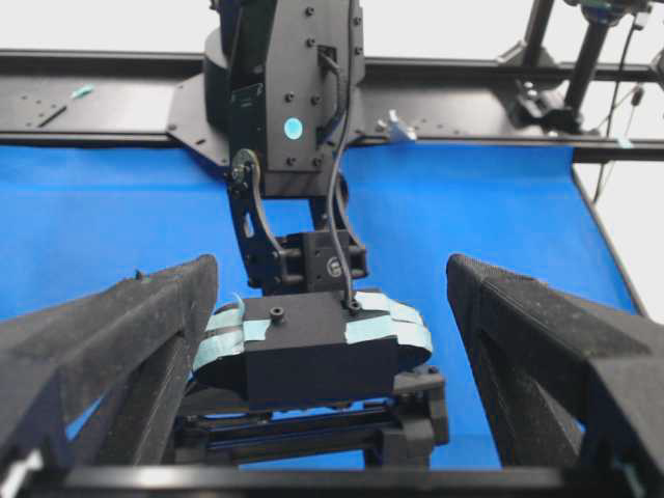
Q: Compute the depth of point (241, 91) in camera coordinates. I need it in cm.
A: 30.9 cm.
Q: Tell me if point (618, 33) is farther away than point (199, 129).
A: Yep.
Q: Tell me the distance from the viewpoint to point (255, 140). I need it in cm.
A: 30.4 cm.
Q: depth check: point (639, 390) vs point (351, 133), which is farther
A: Point (351, 133).
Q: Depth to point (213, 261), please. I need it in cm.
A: 16.1 cm.
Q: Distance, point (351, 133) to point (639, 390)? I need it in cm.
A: 58.1 cm.
